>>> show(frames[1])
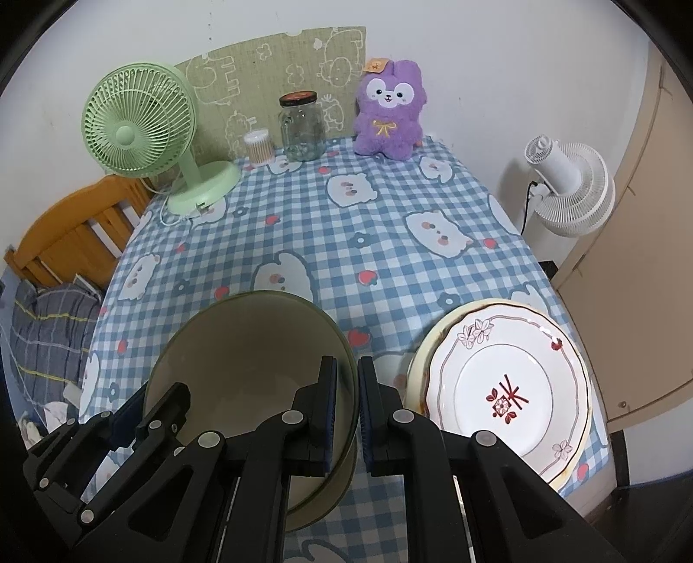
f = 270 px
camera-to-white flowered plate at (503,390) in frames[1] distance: 20.6 centimetres.
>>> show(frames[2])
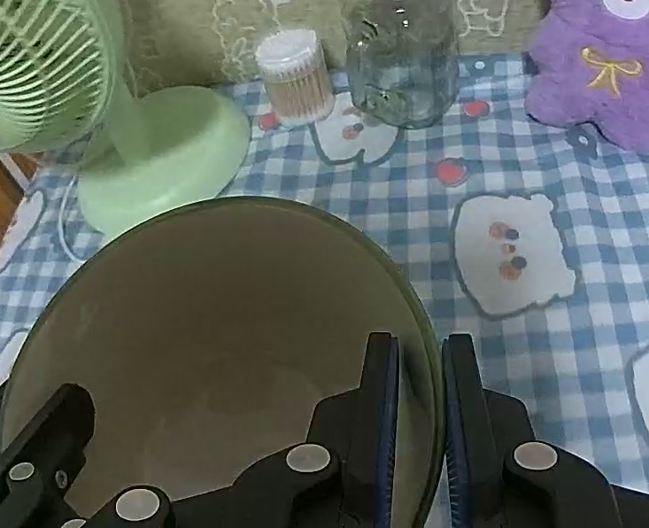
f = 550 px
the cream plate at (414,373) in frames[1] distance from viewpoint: 20.9 centimetres.
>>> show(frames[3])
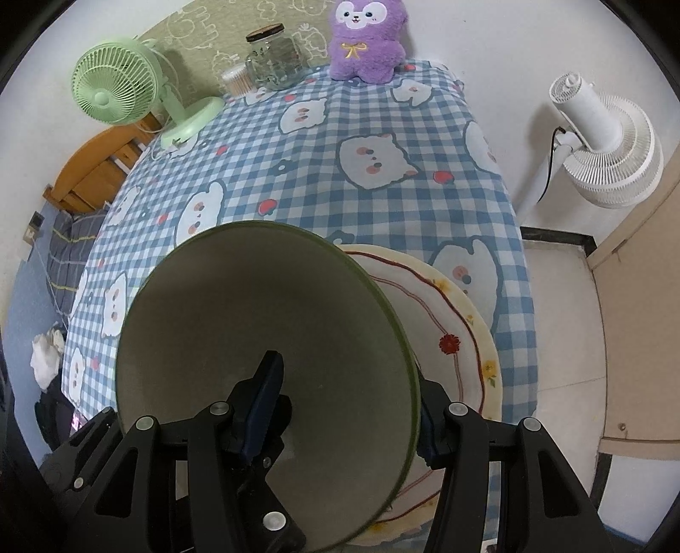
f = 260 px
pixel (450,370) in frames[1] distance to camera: 20.6 centimetres.
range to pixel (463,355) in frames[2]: 10.5 centimetres.
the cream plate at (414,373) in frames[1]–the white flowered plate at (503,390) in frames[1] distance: 9.3 centimetres.
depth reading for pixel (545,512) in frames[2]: 6.7 centimetres.
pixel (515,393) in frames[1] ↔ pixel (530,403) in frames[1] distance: 2.1 centimetres.
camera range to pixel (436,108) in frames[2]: 41.9 centimetres.
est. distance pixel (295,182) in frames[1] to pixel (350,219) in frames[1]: 15.3 centimetres.
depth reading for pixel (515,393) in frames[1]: 20.2 centimetres.
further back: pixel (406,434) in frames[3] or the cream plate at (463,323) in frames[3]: The cream plate at (463,323) in frames[3].
